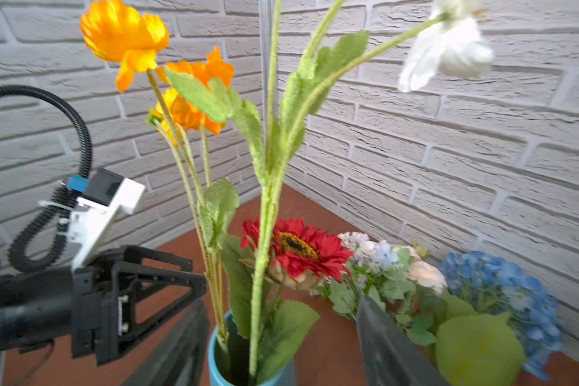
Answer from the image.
What left-right and up-down translation of the end effector aligns it with the big leaf at (x=480, y=354), leaving depth alone?
1. right: 27.0 centimetres; up: 25.2 centimetres 2. left: 27.0 centimetres; down: 25.2 centimetres 3. right: 27.0 centimetres; down: 25.2 centimetres 4. left: 27.0 centimetres; up: 25.2 centimetres
3

how far away is the big leaf at (x=480, y=354) from the camera in this shot
1. 14.7 centimetres 2. 31.5 centimetres
2

